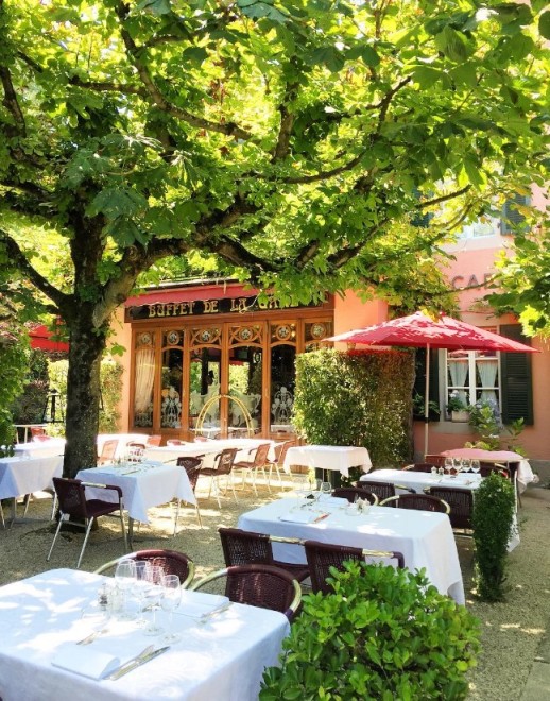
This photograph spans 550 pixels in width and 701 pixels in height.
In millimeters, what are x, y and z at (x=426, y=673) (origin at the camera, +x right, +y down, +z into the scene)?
(496, 1060, 1925)

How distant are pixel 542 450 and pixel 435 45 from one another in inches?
386

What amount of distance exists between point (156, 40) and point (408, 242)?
4966 mm

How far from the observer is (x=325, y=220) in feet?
19.7

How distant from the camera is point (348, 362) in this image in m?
10.5

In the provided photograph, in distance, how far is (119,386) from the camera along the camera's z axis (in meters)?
14.6

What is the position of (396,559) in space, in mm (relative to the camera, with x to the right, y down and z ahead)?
(842, 1445, 4066)

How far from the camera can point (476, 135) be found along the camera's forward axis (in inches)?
151

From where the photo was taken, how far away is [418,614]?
206 cm

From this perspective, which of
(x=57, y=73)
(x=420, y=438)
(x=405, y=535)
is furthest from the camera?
(x=420, y=438)

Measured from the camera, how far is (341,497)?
588 centimetres

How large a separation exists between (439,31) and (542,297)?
228 centimetres

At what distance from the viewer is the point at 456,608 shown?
7.39 ft

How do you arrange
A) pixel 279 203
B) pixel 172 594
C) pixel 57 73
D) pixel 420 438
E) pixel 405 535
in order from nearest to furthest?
pixel 172 594 → pixel 405 535 → pixel 57 73 → pixel 279 203 → pixel 420 438

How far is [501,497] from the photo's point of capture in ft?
16.7

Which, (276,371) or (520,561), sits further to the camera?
(276,371)

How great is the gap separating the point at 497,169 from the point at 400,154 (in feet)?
14.8

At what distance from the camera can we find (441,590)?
14.3 ft

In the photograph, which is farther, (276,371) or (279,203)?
(276,371)

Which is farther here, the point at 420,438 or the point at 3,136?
the point at 420,438

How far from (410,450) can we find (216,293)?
16.2ft

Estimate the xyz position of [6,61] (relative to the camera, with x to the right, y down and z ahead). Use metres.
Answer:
(-2.29, -2.47, 5.02)

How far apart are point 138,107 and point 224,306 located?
7.21 metres
